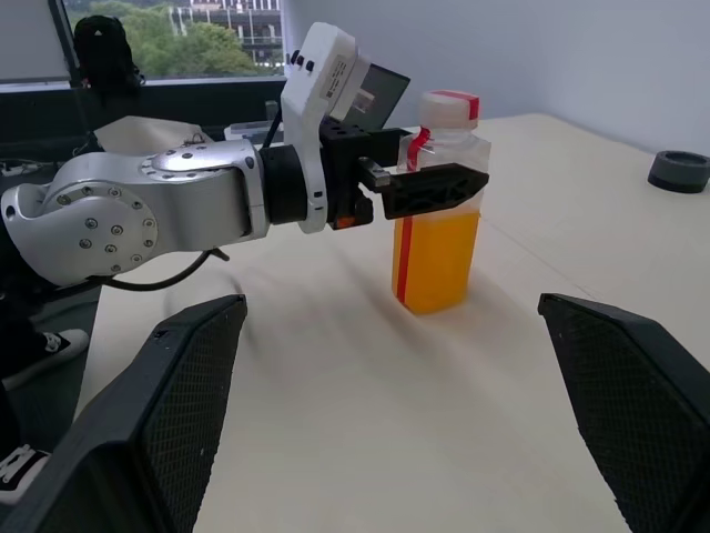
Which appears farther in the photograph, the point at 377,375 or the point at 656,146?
the point at 656,146

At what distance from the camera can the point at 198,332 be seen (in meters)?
0.075

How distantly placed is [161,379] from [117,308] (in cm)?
33.1

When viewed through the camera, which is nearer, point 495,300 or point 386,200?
point 386,200

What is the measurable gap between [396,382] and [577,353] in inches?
8.13

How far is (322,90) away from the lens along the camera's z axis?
0.240 metres

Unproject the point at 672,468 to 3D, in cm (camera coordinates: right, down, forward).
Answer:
(4.6, 2.9, 6.2)

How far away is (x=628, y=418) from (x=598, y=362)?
0.011 metres

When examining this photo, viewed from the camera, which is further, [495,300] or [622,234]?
[622,234]

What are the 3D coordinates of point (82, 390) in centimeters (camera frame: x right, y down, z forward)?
(-16.7, 7.8, 27.1)

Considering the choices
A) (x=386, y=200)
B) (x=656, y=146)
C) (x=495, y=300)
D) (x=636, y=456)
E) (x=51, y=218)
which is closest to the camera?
(x=636, y=456)

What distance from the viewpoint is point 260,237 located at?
27.4 centimetres

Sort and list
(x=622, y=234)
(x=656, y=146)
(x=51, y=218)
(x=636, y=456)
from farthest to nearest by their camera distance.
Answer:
(x=656, y=146) > (x=622, y=234) > (x=51, y=218) > (x=636, y=456)

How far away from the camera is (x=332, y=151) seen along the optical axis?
0.262 metres

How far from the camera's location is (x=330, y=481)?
22.7cm

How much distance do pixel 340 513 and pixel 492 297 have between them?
217 millimetres

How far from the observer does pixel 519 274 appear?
0.393 meters

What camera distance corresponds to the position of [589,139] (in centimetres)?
73.6

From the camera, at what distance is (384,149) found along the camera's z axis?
0.287 m

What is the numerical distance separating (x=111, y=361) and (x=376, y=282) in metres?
0.211

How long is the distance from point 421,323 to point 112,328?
9.25 inches

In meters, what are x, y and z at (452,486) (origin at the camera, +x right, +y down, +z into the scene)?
(0.053, 0.114, 0.225)

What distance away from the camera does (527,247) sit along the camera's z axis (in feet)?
1.424
